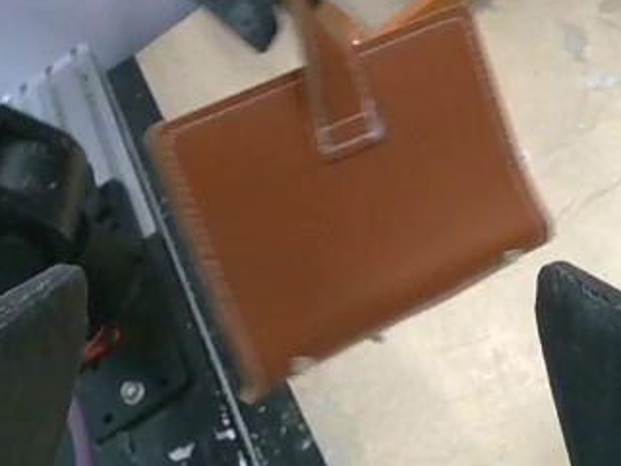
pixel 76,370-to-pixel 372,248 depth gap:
3 inches
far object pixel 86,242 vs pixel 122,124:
pixel 122,124
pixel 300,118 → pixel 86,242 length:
11 inches
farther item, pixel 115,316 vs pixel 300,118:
pixel 115,316
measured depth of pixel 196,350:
18 inches
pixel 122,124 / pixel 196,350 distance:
10 inches
